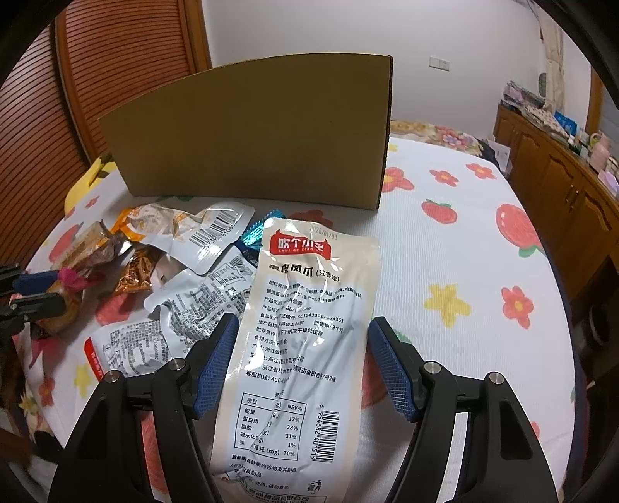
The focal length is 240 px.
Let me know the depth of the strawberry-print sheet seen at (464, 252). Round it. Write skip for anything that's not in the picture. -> 15 cm
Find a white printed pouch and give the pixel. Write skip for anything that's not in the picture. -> (309, 309)
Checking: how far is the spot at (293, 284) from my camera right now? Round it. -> 12 cm
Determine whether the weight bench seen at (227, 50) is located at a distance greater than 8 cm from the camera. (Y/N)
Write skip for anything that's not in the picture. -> skip
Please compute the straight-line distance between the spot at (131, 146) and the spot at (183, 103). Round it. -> 10 cm
